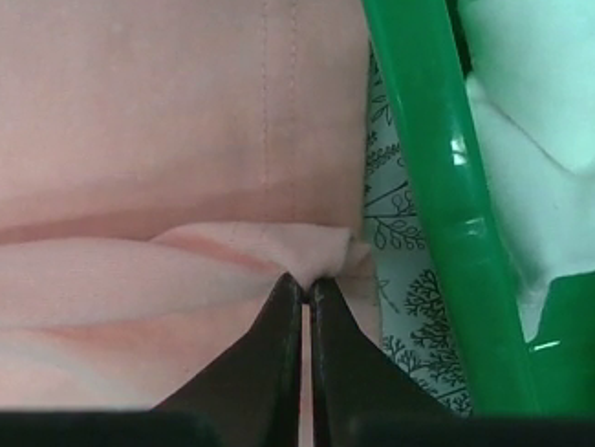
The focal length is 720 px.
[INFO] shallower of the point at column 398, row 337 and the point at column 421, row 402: the point at column 421, row 402
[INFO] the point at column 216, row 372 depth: 0.093 m
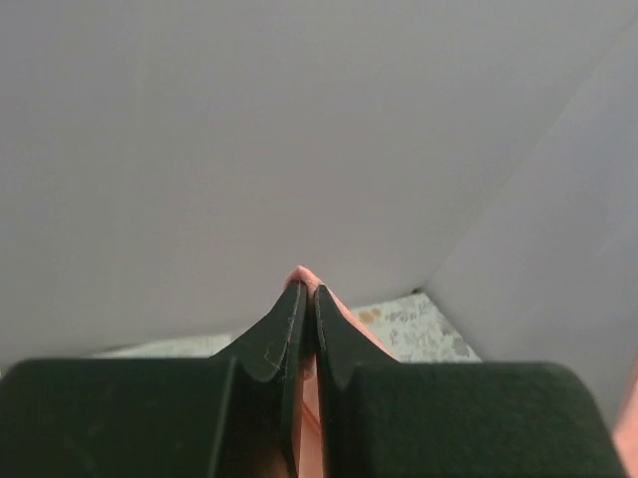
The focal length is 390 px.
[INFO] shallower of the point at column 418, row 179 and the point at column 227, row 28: the point at column 227, row 28
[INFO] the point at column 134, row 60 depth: 0.380 m
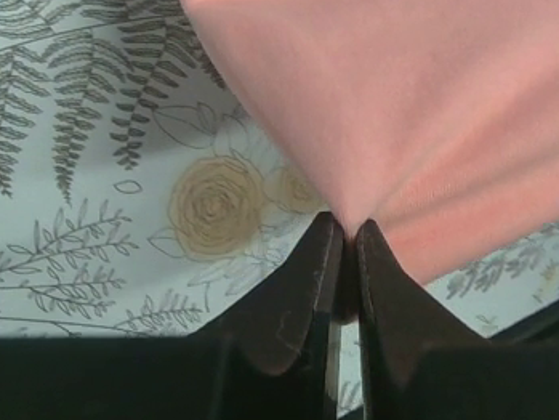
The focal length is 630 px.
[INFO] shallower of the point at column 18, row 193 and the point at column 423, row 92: the point at column 423, row 92
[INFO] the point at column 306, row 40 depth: 0.159 m
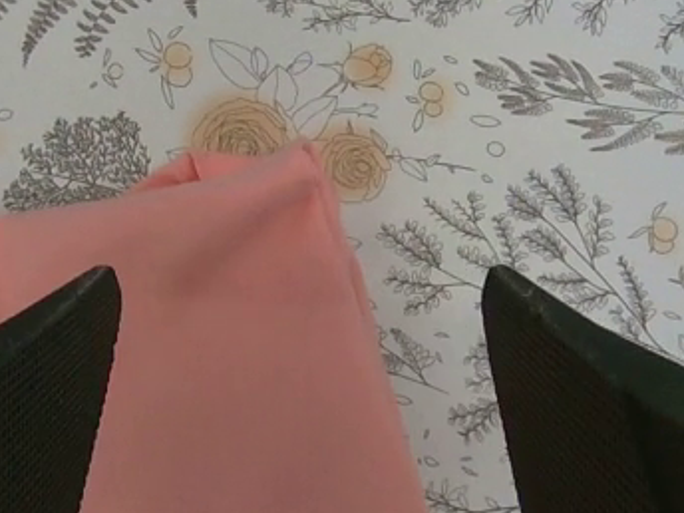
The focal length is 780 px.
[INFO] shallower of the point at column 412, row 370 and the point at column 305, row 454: the point at column 305, row 454
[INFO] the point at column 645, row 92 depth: 0.297 m
